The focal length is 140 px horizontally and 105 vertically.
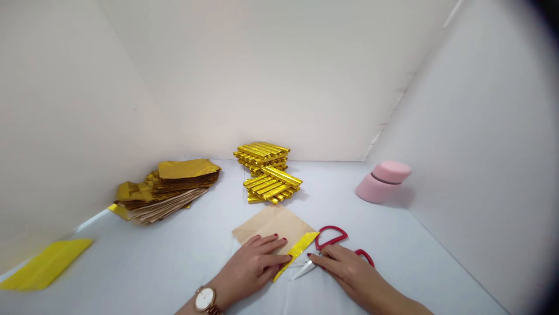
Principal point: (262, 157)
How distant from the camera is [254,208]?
1.291 ft

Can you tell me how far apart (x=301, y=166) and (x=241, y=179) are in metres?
0.257

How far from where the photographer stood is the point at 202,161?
1.873 ft

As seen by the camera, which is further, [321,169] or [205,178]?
[321,169]

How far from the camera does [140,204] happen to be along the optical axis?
1.115ft

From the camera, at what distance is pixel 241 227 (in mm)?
327

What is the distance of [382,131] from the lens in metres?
0.498

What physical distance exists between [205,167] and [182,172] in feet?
0.263

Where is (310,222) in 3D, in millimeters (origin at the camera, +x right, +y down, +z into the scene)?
(129, 232, 366)

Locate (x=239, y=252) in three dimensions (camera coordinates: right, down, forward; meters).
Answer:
(-0.047, 0.255, 0.273)

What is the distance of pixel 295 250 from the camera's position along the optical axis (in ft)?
0.952

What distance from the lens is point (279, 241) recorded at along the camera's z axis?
0.976ft

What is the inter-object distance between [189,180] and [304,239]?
38.6cm

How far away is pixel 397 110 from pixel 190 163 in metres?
0.757

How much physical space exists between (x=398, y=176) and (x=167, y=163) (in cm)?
69.9

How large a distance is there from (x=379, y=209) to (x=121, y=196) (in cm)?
70.4

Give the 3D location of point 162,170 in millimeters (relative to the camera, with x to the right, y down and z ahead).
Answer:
(-327, 55, 441)

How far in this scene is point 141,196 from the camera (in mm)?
373

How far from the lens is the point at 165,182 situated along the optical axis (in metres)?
0.421
